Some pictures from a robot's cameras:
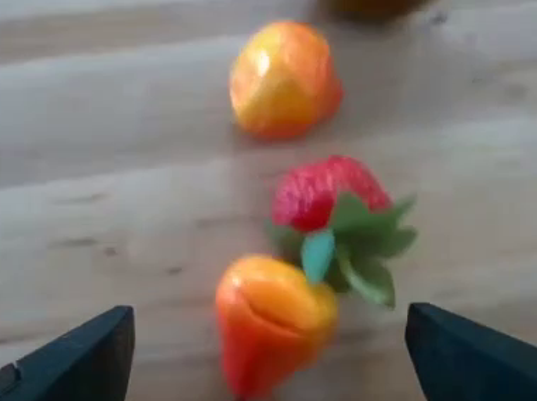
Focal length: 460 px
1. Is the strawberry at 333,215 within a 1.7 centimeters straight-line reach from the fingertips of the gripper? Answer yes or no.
No
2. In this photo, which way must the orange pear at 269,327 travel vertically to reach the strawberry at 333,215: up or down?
up
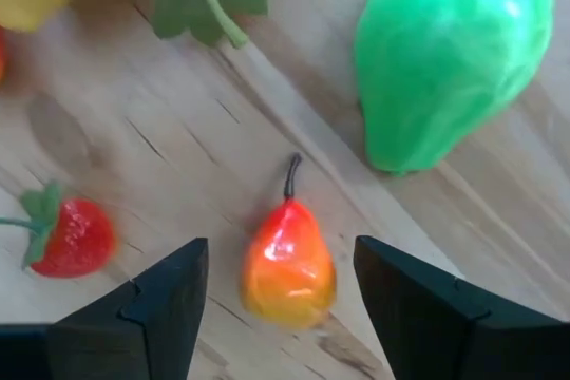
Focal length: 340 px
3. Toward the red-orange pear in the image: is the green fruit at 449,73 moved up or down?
down
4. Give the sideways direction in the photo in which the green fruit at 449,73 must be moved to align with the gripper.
left
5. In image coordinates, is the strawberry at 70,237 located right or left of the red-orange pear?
left
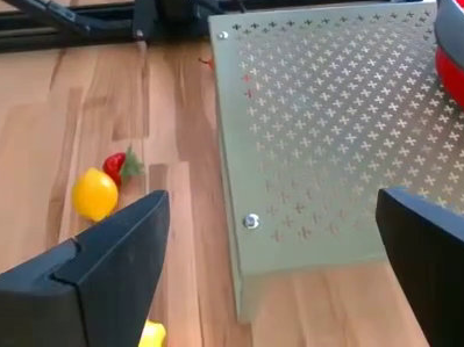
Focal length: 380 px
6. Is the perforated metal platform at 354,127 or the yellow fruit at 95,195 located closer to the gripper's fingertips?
perforated metal platform
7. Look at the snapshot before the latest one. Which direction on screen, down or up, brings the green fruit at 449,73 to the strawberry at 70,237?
down
